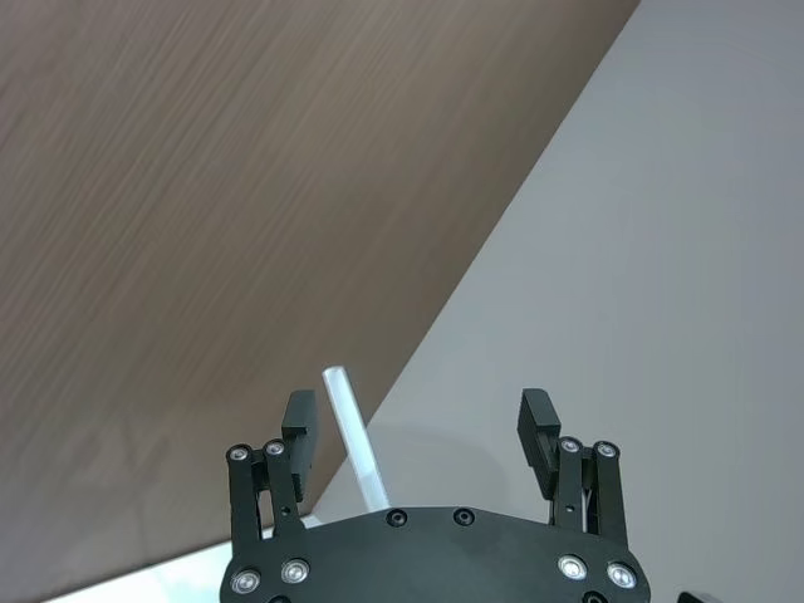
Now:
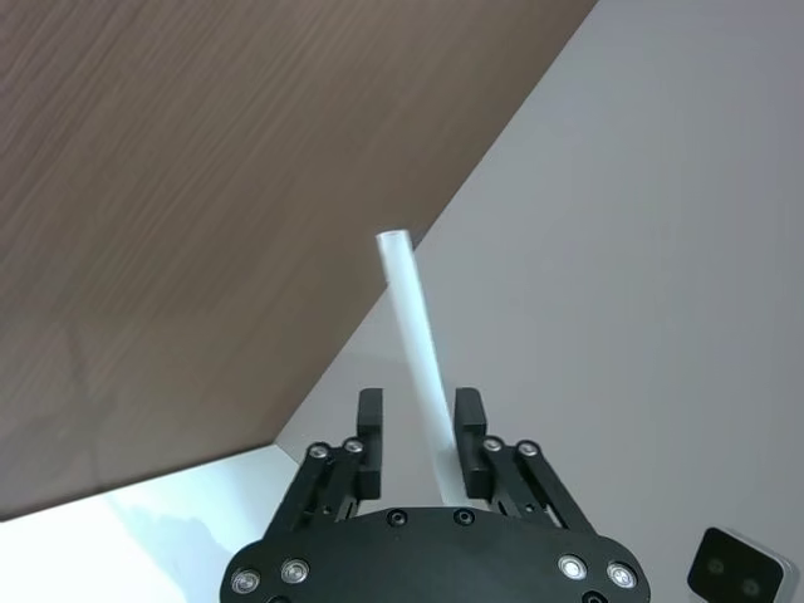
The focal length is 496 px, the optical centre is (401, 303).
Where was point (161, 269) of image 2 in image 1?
[197, 366]
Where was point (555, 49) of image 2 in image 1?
[551, 133]
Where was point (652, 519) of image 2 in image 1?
[687, 587]
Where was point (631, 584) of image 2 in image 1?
on the gripper
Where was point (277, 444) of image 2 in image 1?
[314, 514]
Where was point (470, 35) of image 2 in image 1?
[460, 139]
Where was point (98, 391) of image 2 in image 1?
[147, 472]
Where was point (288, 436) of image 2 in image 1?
[325, 506]
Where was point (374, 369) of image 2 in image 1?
[403, 439]
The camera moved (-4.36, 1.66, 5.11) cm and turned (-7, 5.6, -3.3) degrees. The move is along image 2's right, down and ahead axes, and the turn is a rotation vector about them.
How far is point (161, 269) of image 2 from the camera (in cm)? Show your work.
In image 1: (197, 366)
Lens distortion: small
With the camera's turn undone = (197, 366) rotated by (7, -5.6, 3.3) degrees = (138, 293)
Disparity in y = 293 − 269 = 24 px
Pixels from centre = 293 − 303 = -10 px
Depth = (focal length × move down − pixels from centre × move ahead) / disparity = (496 × 1.66 − (-10) × 5.11) / 24 = (823.36 − (-51.1)) / 24 = 874.46 / 24 = 36.4 cm
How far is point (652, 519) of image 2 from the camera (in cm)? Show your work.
In image 1: (687, 587)
Lens distortion: small
With the camera's turn undone = (687, 587) rotated by (7, -5.6, 3.3) degrees = (598, 513)
Disparity in x = 598 − 652 = -54 px
Pixels from centre = 598 − 401 = 197 px
Depth = (focal length × move right − pixels from centre × move ahead) / disparity = (496 × (-4.36) − 197 × 5.11) / (-54) = (-2162.56 − 1006.67) / (-54) = -3169.23 / (-54) = 58.7 cm
